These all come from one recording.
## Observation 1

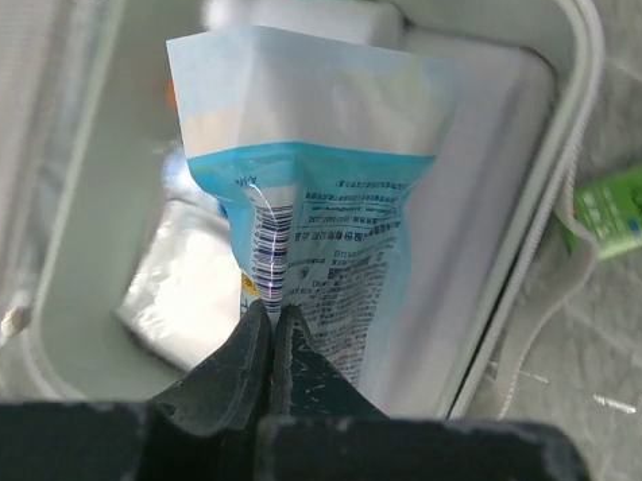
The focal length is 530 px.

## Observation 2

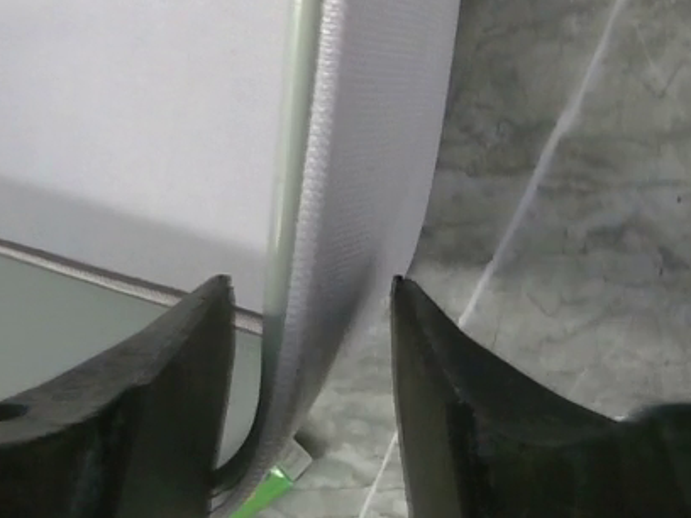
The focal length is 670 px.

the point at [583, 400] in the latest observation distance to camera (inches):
7.3
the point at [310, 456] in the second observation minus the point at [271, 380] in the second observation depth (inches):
4.3
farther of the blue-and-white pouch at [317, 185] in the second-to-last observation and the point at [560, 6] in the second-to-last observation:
point at [560, 6] in the second-to-last observation
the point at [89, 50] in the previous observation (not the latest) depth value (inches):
10.2
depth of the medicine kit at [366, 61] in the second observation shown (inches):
4.2
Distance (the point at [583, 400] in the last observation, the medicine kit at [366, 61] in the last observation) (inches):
4.8
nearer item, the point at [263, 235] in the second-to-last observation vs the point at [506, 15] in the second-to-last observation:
point at [263, 235] in the second-to-last observation
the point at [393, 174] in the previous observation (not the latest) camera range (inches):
6.1
